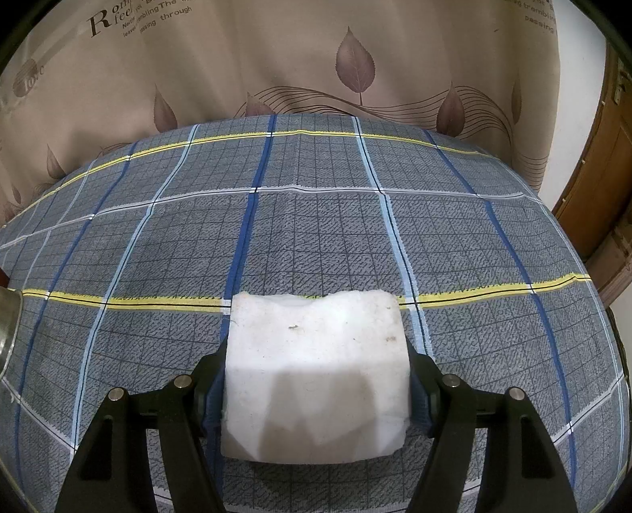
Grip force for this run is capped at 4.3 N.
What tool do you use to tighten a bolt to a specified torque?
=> A torque wrench
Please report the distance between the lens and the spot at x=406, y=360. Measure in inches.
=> 3.3 inches.
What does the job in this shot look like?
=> The gripper seems to be picking up or placing a white block-like item on a checked fabric surface.
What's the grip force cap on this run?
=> 4.3 N
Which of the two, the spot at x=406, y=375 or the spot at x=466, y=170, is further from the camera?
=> The spot at x=466, y=170.
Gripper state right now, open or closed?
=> Open, around the white item
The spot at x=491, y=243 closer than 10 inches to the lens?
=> Yes.
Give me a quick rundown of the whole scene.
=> A white, roughly square item sits between two black gripper fingers on a grey checked cloth with blue, white and yellow stripes. Behind it hangs a beige curtain or sheet printed with leaves, wavy lines and some text. Brown woodwork shows at the right, and part of a shiny metallic object is at the left edge.
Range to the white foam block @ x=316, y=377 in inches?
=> 3.1 inches.
